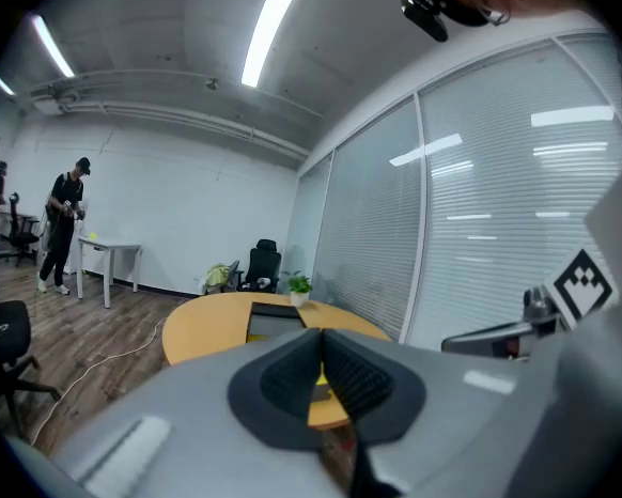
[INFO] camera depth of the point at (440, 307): 591 millimetres
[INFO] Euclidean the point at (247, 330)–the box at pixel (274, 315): 161 millimetres
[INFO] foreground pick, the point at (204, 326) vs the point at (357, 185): the point at (204, 326)
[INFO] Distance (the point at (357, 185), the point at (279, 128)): 2293 millimetres
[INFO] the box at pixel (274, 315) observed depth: 607 millimetres
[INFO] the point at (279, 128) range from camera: 2532 millimetres
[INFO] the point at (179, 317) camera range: 490 millimetres
